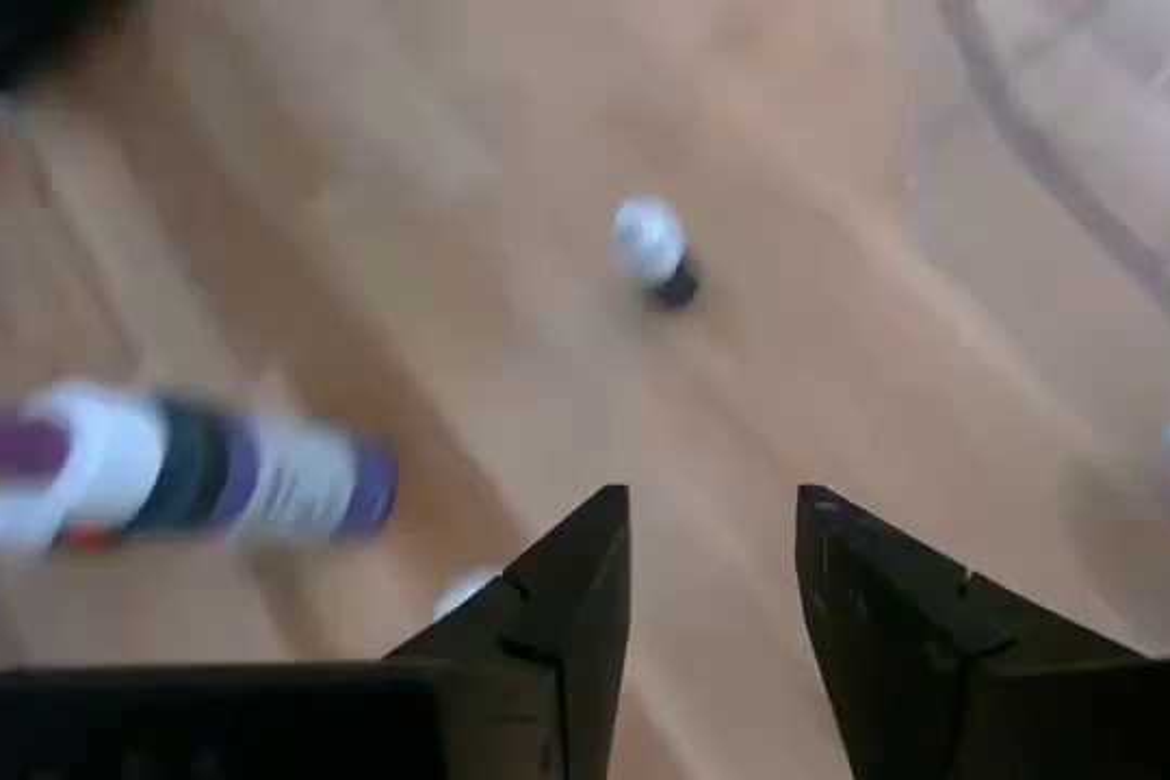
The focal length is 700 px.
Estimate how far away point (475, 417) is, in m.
0.228
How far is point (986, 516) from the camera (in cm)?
18.4
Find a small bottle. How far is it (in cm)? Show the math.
Position in the image: (176, 466)
Edges: (174, 397), (174, 534)
Size in pixels = 534 − 397 = 137 px
True size ≈ 3.1 cm
Distance from the camera = focal length × true size / size in pixels = 700 × 3.1 / 137 = 15.8 cm
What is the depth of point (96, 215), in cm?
29.3
